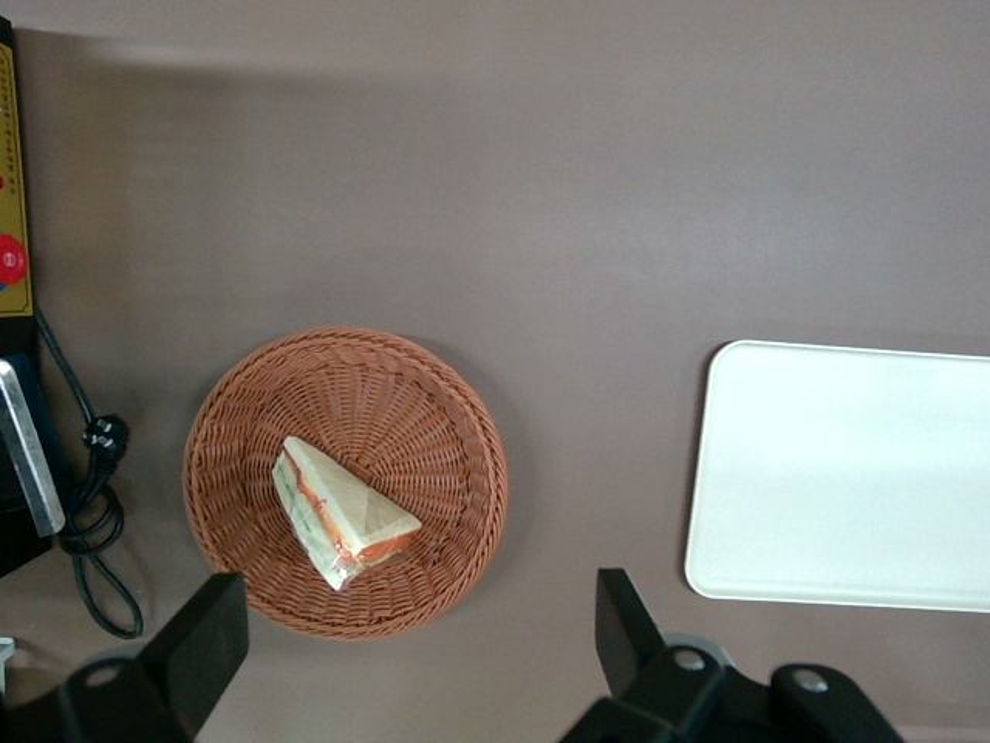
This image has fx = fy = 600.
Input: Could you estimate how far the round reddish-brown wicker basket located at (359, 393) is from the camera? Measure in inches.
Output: 22.4 inches
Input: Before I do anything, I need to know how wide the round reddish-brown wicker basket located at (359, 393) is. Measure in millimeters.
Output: 289 millimeters
